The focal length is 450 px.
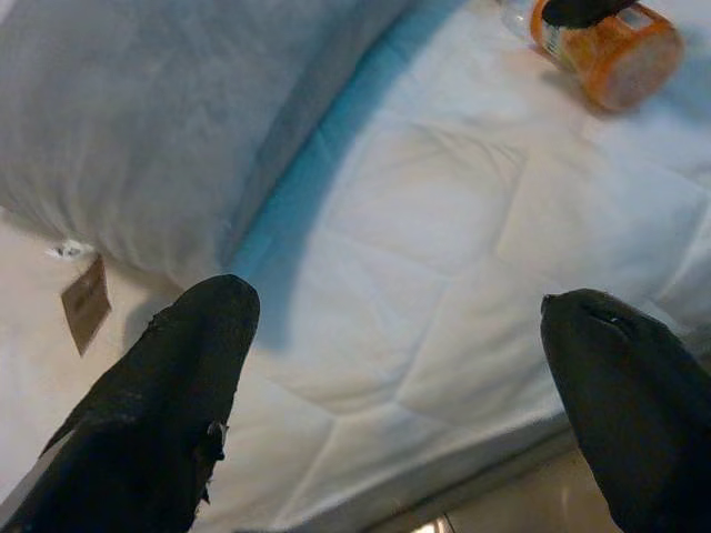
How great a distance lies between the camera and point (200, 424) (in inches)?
2.73

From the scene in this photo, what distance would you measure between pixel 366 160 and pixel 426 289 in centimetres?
10.4

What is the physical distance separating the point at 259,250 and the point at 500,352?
169mm

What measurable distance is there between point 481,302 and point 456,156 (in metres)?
0.107

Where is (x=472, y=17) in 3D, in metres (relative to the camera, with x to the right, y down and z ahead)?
(0.097, -0.212, 0.385)

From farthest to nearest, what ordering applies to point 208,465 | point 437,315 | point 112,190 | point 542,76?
point 542,76
point 437,315
point 112,190
point 208,465

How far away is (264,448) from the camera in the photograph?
0.902 feet

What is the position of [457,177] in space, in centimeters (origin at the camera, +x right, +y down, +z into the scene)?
(6.8, -6.2, 31.4)

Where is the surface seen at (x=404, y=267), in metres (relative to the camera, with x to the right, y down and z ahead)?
(0.030, 0.000, 0.293)

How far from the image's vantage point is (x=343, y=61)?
30.4cm

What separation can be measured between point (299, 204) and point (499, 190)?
5.37 inches

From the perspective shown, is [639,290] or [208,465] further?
[639,290]

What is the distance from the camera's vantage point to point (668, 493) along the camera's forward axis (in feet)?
0.209

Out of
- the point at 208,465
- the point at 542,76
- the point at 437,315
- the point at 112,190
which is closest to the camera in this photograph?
the point at 208,465

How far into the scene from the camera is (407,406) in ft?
0.937

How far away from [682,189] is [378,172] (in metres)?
0.203

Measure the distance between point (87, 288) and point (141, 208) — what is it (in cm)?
11.4

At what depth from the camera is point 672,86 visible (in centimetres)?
32.4

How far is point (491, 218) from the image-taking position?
301mm

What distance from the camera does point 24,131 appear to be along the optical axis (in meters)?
0.220

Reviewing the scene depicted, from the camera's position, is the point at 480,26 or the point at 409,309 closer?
the point at 409,309

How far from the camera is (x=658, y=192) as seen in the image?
11.82 inches

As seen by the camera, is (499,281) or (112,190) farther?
(499,281)
